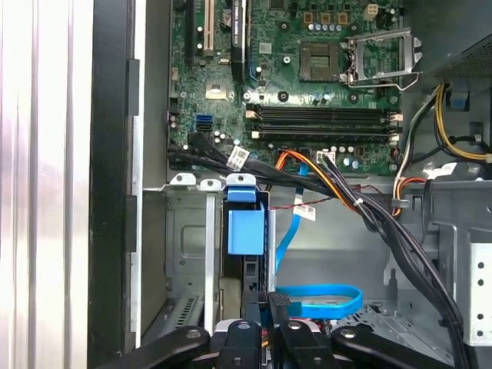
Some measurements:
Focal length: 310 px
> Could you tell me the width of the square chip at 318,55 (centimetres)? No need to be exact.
about 4 cm
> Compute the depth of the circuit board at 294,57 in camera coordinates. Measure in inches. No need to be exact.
about 13 in
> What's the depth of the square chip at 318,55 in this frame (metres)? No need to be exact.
about 0.32 m
